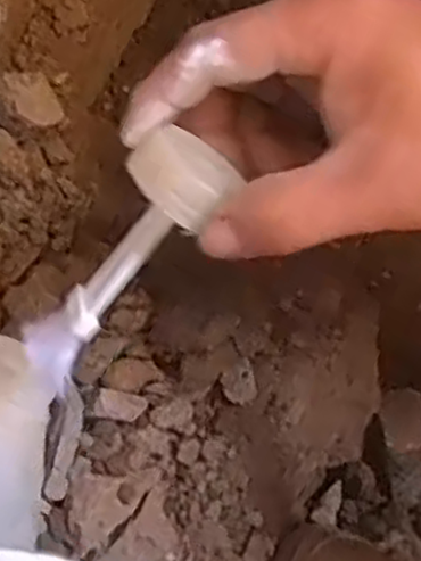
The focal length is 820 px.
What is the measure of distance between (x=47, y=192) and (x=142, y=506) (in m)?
0.178

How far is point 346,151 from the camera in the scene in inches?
10.06

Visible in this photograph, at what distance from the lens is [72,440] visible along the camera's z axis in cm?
44.1

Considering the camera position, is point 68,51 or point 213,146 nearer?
point 213,146

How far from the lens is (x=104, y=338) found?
0.449 m

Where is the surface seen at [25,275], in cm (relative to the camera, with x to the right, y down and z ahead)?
(-10.2, -0.2, 44.9)

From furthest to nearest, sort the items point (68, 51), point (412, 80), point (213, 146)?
1. point (68, 51)
2. point (213, 146)
3. point (412, 80)

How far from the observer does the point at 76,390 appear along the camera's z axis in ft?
1.483

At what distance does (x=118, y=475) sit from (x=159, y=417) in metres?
0.039

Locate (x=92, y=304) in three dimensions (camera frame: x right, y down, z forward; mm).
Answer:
(-45, 9, 312)

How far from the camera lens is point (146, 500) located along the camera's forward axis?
1.467ft

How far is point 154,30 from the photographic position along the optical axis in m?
0.732

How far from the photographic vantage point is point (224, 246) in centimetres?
27.3

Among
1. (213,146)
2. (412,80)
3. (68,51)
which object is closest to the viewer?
(412,80)

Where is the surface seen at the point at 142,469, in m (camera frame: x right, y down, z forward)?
(-0.037, 0.100, 0.458)

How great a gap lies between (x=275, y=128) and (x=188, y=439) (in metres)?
0.215

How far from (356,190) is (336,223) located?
12 millimetres

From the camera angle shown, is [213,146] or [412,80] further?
[213,146]

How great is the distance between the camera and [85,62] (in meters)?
0.526

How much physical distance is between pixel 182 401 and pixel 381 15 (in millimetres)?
269

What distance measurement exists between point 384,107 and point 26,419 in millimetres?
202

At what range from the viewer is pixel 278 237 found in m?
0.264

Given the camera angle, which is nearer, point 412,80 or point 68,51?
point 412,80
